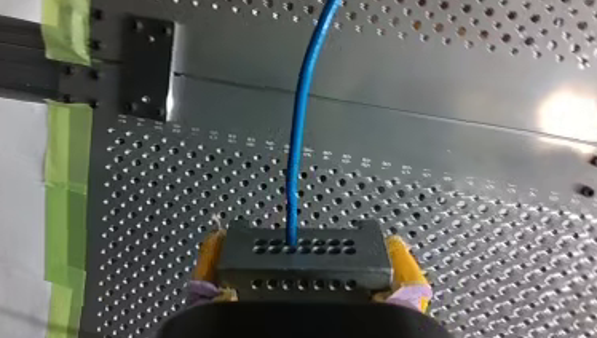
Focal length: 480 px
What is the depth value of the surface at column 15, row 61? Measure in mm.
526 mm
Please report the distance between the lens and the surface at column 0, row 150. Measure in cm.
54 cm
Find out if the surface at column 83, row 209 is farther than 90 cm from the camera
No
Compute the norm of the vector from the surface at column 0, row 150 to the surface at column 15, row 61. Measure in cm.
10 cm
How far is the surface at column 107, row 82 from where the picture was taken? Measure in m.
0.50 m
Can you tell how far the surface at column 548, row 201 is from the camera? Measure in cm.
46 cm
